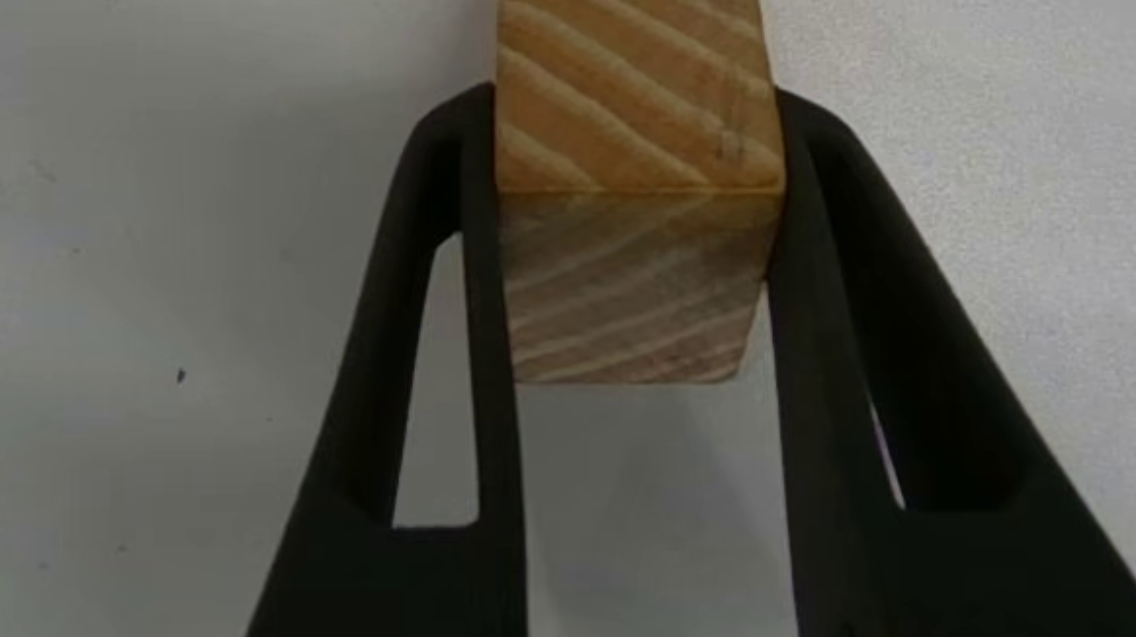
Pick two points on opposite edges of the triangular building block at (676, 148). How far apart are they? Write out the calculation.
True size: about 2.5 cm
Edge pixels: (495, 152), (784, 146)
Size in the image = sqrt((784 - 495)^2 + (152 - 146)^2) = 289 px
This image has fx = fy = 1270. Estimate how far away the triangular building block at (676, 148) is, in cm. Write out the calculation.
Distance = focal length * true size / size in the image = 1270 * 2.5 / 289 = 11.0 cm
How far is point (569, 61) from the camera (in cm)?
11.3
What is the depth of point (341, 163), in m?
0.132
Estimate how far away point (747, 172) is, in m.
0.107
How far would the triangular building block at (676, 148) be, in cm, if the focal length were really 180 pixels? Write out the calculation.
Distance = focal length * true size / size in the image = 180 * 2.5 / 289 = 1.6 cm
